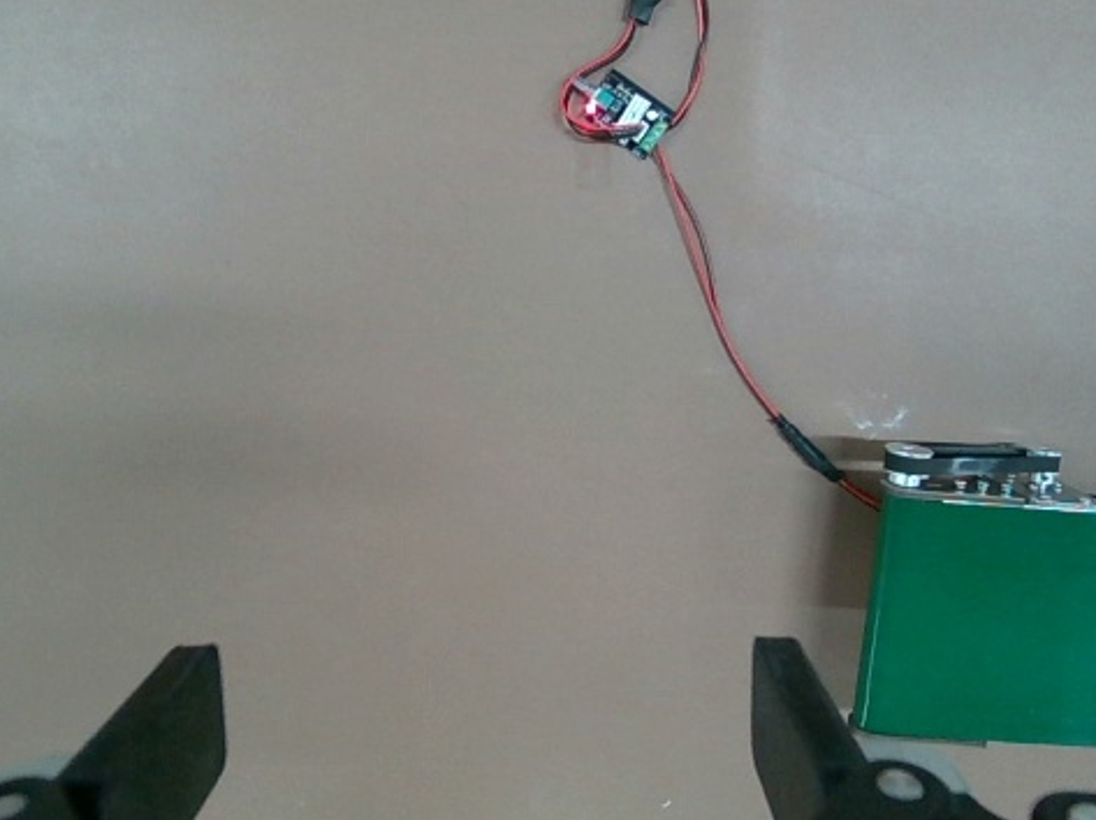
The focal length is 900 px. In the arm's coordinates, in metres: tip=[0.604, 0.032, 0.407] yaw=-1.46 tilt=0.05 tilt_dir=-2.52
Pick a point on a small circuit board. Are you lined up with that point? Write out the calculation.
Small circuit board: pixel (622, 105)
Going straight down, the gripper lands at: (518, 336)
Error right in the image ~ 0.066 m
Error up in the image ~ 0.143 m
Image right, in the arm's axes = (cos(yaw), sin(yaw)) = (cos(-1.46), sin(-1.46)) = (0.111, -0.994)
Image up, in the arm's axes = (-sin(yaw), cos(yaw)) = (0.994, 0.111)
Move = error right * image right + error up * image up = 0.066 * (0.111, -0.994) + 0.143 * (0.994, 0.111) = (0.149, -0.050) m
Goal = tip + move = (0.604, 0.032) + (0.149, -0.050) = (0.753, -0.018) m
Length of the move = sqrt(0.149**2 + (-0.050)**2) = 0.157 m
Lined up (within 0.02 m)? 0.157 >= 0.02, so no
